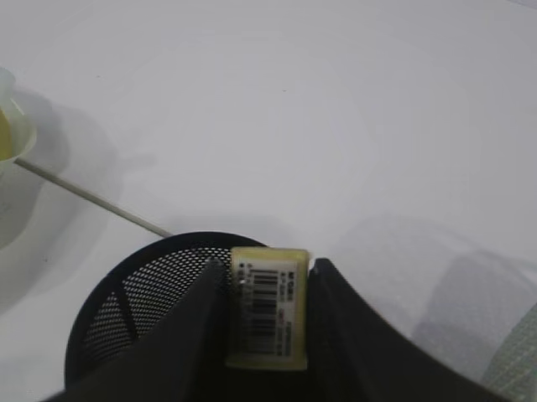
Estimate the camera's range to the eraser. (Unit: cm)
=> about 10.8 centimeters
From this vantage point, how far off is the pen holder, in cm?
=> about 15.8 centimeters
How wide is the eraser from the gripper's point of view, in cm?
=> about 1.8 centimeters
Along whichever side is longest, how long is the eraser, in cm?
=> about 3.1 centimeters
